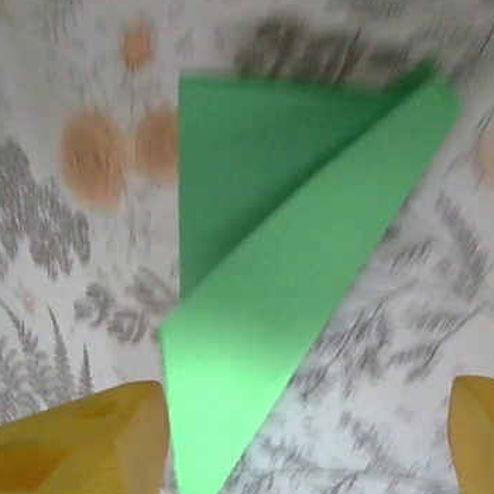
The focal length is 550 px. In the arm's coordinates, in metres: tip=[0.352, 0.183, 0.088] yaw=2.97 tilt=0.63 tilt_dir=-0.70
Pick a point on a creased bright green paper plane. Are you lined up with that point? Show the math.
Creased bright green paper plane: pixel (299, 174)
Going straight down, the gripper lands at: (447, 288)
Gap right in the picture ≈ -0.039 m
Gap up in the picture ≈ 0.033 m
Picture right, in the arm's axes = (cos(yaw), sin(yaw)) = (cos(2.97), sin(2.97)) = (-0.985, 0.171)
Picture up, in the arm's axes = (-sin(yaw), cos(yaw)) = (-0.171, -0.985)
Move = gap right × picture right + gap up × picture up = -0.039 × (-0.985, 0.171) + 0.033 × (-0.171, -0.985) = (0.033, -0.039) m
New position = tip + move = (0.352, 0.183) + (0.033, -0.039) = (0.385, 0.144) m
Distance to move = √(0.033² + (-0.039)²) = 0.051 m
Lined up (within 0.02 m)? 0.051 ≥ 0.02, so no
